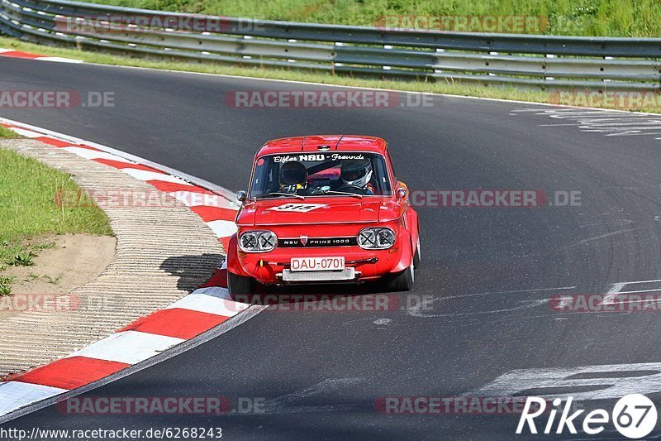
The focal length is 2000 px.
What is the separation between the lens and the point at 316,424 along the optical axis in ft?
39.4

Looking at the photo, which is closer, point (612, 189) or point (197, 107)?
point (612, 189)

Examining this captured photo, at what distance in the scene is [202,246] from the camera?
21516mm

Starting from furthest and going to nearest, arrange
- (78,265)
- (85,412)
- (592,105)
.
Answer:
(592,105)
(78,265)
(85,412)

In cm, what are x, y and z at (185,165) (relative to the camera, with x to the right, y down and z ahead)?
(-212, -80, 2925)

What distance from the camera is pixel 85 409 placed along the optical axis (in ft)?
42.8

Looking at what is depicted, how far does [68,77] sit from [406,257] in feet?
81.3

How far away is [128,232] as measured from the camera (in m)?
22.4

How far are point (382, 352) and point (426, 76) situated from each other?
2631cm

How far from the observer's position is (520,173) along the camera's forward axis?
26984 millimetres

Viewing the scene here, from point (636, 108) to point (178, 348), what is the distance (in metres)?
20.7

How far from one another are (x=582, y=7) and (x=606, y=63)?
999cm

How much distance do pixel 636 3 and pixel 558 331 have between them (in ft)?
102

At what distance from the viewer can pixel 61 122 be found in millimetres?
34750

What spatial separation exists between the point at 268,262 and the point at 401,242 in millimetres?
1210

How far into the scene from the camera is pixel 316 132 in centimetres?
3209

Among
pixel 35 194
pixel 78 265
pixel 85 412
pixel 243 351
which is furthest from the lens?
pixel 35 194

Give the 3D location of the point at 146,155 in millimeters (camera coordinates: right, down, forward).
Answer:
(-2804, -995, 30531)

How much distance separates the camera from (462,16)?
158 feet

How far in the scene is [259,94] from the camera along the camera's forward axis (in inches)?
1496

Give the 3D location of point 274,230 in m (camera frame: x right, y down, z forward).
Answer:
(-0.49, 0.09, 17.70)

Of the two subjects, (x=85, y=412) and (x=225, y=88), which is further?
(x=225, y=88)
